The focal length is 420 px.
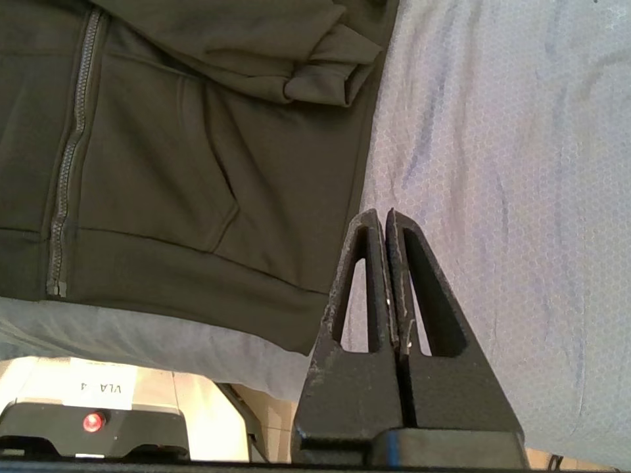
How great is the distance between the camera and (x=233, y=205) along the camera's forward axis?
0.37 meters

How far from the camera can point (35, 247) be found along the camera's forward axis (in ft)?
1.24

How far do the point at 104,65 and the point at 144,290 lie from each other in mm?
204

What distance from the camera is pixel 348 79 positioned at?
0.38 m

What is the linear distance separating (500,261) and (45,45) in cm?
43.1

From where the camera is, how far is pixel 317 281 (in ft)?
1.16

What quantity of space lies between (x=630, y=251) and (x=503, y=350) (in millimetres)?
143

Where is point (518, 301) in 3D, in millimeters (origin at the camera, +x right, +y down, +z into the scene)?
(175, 56, 356)

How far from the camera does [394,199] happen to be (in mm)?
365

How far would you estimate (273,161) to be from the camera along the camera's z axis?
14.95 inches

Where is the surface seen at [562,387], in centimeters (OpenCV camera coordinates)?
(21.6, 13.3, 35.6)

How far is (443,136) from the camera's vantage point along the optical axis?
1.246 feet

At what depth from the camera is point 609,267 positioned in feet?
1.16

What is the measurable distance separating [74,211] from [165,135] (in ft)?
0.33

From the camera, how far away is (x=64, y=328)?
16.11 inches

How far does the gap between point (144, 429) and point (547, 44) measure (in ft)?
2.60

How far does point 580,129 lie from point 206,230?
34.8 centimetres

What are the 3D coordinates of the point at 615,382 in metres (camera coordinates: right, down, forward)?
(0.261, 0.128, 0.352)
